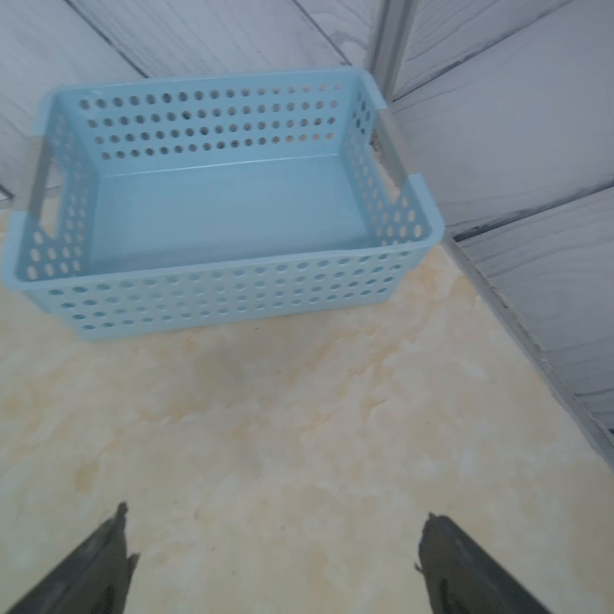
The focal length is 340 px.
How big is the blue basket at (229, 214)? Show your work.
Real size ≈ 29.0 cm
Edges: (10, 220), (422, 179)
Size in the image = √((422 − 10)² + (220 − 179)²) = 414 px
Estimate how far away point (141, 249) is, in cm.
31.5
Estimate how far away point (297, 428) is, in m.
0.249
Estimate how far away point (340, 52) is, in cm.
36.3
